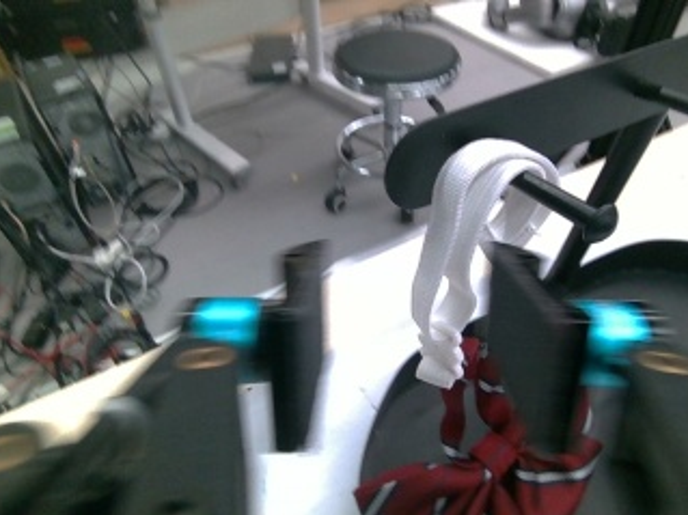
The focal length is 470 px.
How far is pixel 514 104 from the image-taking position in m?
0.125

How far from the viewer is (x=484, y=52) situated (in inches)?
86.55

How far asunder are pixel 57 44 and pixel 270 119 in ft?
3.826

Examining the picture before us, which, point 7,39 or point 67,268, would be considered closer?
point 67,268

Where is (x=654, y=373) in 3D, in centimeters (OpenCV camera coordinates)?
(4.1, 1.5, 6.0)

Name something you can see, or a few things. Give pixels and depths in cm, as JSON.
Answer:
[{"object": "peg", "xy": [563, 203], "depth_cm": 10.3}, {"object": "strap", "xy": [456, 268], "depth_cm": 9.7}]

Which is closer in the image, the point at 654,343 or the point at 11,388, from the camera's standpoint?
the point at 654,343

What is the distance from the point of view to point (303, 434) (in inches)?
3.30

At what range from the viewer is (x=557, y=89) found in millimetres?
130

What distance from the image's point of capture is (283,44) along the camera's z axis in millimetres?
2251

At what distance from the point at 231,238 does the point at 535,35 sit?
72.30 inches

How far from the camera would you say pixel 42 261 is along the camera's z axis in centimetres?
123.8

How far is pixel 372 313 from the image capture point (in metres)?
0.315

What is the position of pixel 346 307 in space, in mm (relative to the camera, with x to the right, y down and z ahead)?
(2, 34, 321)

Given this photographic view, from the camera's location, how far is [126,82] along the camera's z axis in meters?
2.134

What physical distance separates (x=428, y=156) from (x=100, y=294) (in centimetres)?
126.3

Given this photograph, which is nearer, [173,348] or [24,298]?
[173,348]

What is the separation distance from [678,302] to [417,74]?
0.899m
